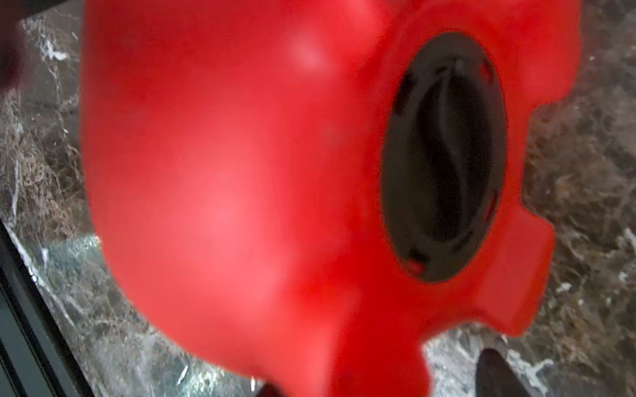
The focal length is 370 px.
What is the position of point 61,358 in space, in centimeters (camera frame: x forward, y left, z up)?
(25.8, 14.5, -8.6)

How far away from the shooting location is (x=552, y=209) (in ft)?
0.371

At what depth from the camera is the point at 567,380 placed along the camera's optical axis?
11.3cm

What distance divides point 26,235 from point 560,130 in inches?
12.40

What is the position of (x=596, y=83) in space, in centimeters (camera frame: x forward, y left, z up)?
(10.4, -9.2, 3.5)

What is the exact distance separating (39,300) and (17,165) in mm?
84

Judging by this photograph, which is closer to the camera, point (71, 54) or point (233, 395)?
point (233, 395)

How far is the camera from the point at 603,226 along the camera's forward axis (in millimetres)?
105

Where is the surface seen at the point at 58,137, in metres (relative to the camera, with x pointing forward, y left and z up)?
(0.260, 0.156, 0.037)

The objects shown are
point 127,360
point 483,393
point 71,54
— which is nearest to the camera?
point 483,393

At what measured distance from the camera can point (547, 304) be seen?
0.115 metres

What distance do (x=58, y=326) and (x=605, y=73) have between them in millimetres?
310

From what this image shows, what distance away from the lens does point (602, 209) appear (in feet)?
0.346

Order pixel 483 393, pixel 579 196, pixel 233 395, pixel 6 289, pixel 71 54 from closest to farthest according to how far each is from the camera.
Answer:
pixel 483 393 < pixel 579 196 < pixel 233 395 < pixel 71 54 < pixel 6 289

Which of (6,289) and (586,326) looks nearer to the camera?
(586,326)

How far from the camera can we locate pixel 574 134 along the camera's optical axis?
0.109 m

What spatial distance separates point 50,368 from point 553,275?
28.5 cm

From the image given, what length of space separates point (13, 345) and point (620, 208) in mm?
344

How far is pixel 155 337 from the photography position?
21.7cm

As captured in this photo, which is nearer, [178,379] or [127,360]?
[178,379]

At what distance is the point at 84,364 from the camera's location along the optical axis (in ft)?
0.815

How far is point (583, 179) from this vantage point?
0.354 feet
